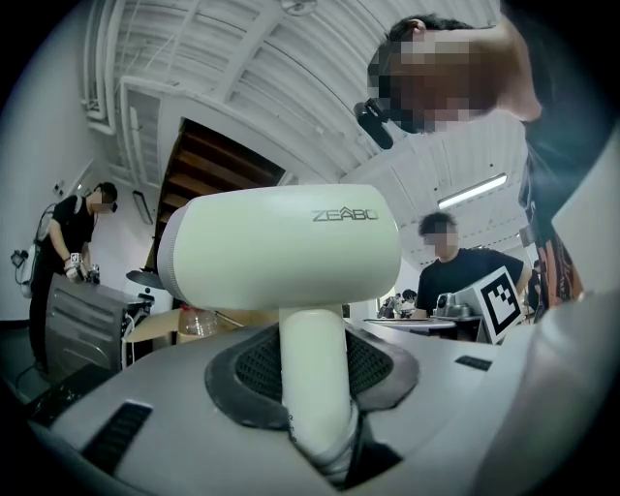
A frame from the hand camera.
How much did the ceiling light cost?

The photo doesn't show what the ceiling light cost, so I can't tell.

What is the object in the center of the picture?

It is a pale green hair dryer.

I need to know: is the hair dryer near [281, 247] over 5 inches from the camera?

No.

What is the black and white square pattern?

It looks like a printed visual marker, similar to an AprilTag.

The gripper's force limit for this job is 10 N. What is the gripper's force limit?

10 N.

